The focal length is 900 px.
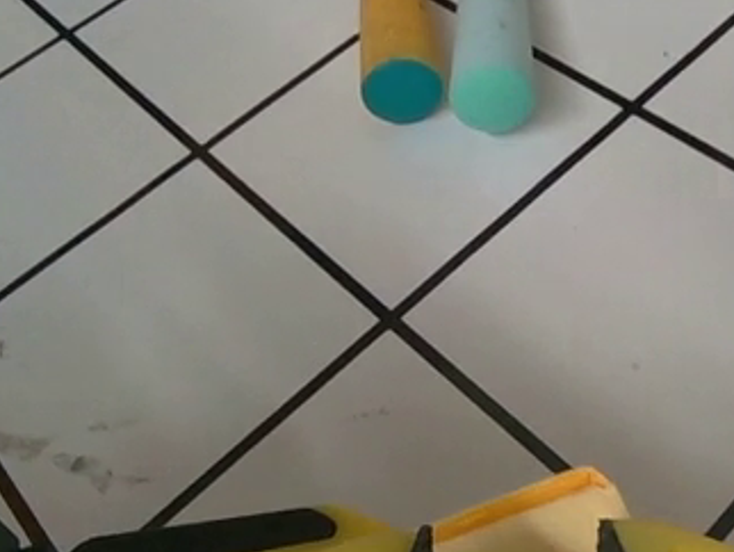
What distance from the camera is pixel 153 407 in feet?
0.825

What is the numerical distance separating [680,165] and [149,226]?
0.163m

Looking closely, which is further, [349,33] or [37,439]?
[349,33]

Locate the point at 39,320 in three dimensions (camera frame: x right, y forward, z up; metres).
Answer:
(-0.095, 0.280, -0.013)

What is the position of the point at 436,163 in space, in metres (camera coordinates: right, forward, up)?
(0.022, 0.275, 0.035)

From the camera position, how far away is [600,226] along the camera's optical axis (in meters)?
0.246

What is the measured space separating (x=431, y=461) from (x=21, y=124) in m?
0.206

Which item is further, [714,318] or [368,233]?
[368,233]

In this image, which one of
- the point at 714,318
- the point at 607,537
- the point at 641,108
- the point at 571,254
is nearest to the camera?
the point at 607,537

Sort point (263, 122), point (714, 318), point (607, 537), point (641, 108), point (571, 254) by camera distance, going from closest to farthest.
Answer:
point (607, 537) < point (714, 318) < point (571, 254) < point (641, 108) < point (263, 122)

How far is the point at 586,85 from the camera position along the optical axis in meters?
0.278

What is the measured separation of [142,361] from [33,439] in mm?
34

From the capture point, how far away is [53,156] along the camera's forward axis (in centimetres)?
32.2

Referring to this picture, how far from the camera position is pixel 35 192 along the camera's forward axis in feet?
1.029

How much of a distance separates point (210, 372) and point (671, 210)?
0.134 meters

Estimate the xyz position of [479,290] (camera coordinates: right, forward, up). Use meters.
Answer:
(0.031, 0.244, -0.004)

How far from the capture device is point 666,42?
280 mm

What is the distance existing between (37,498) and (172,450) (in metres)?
0.036

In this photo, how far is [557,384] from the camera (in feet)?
0.729

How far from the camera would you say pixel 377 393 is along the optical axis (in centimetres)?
23.5

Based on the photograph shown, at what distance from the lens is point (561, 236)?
248mm

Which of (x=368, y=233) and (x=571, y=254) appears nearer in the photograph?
(x=571, y=254)

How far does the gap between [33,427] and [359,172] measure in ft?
0.379
